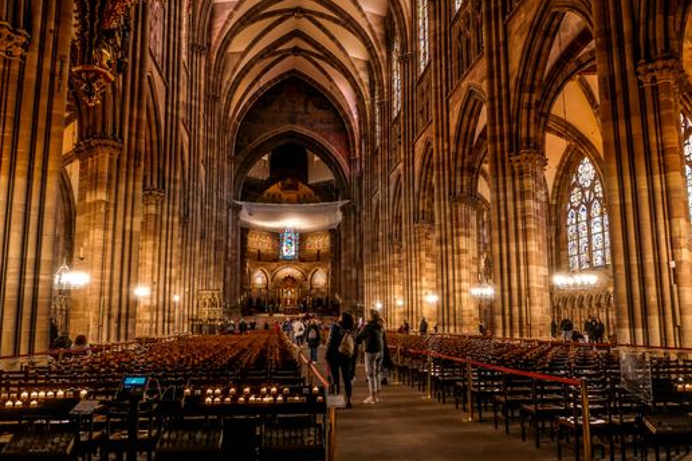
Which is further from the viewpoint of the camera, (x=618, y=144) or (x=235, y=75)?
(x=235, y=75)

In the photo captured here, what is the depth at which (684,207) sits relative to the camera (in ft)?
37.9

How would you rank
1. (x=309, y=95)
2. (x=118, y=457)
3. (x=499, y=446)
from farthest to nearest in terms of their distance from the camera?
(x=309, y=95), (x=499, y=446), (x=118, y=457)

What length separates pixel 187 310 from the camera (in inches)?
1150

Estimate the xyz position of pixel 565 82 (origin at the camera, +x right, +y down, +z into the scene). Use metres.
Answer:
(7.56, -5.10, 19.66)

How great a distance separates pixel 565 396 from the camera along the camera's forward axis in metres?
6.35

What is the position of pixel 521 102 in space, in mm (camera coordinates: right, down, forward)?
(5613, -4104, 18292)

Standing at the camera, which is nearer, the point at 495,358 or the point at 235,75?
the point at 495,358

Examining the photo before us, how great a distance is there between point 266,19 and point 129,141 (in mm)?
27019

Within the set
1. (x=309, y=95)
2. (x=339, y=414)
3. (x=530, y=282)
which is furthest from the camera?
(x=309, y=95)

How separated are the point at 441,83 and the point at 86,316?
17820 millimetres

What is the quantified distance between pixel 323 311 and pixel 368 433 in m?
49.8

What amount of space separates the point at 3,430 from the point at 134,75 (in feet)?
46.5

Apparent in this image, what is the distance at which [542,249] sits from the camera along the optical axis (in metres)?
18.4

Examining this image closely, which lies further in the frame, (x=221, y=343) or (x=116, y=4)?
(x=221, y=343)

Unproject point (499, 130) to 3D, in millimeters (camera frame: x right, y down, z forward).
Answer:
(5114, -3324, 18984)

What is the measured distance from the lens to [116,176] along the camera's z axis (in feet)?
53.1

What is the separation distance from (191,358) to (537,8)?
14.2 m

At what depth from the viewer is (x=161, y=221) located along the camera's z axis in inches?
887

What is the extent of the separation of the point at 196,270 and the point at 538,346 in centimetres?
2270

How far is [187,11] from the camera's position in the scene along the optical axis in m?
27.4

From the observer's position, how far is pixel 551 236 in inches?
1274

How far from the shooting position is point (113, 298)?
15927mm
